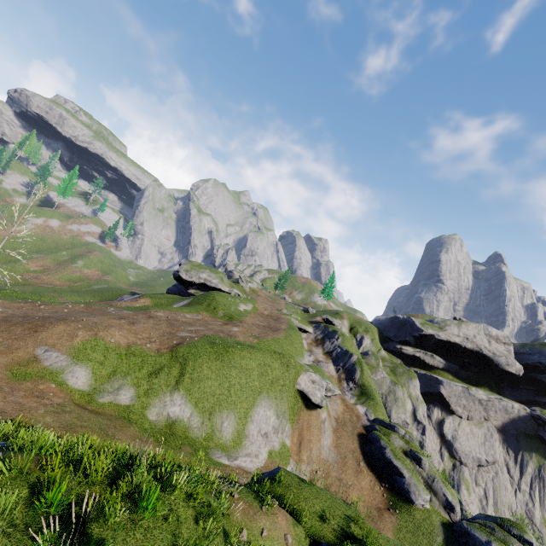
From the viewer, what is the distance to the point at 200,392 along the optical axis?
66.9 ft

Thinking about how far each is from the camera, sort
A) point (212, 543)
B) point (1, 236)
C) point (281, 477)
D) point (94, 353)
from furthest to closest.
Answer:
point (1, 236), point (94, 353), point (281, 477), point (212, 543)

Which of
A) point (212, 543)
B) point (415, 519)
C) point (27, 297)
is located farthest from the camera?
point (27, 297)

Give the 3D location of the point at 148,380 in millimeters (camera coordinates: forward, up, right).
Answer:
(19688, -7721, -8952)

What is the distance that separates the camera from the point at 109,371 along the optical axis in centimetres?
1891

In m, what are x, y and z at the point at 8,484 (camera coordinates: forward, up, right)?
(6.28, -4.86, -6.09)

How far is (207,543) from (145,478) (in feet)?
8.39

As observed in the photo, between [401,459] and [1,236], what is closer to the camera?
[401,459]

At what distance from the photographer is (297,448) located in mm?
23031

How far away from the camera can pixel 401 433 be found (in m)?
27.0

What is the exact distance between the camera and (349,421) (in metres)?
29.1

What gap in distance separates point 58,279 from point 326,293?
63.9 m

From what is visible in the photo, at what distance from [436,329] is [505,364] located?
12.7m

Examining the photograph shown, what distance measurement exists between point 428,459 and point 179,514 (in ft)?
83.6

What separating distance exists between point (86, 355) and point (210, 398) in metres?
9.08

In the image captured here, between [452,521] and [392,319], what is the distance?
150 feet

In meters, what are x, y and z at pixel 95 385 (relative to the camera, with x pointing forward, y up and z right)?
(17.77, -7.30, -11.58)

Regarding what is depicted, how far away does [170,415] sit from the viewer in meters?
18.6

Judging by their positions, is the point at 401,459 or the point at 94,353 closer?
the point at 94,353

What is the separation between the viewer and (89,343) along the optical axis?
63.5 ft

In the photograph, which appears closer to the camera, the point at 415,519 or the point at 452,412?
the point at 415,519

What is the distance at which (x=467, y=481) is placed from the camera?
4366 cm

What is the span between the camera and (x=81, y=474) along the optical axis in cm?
732
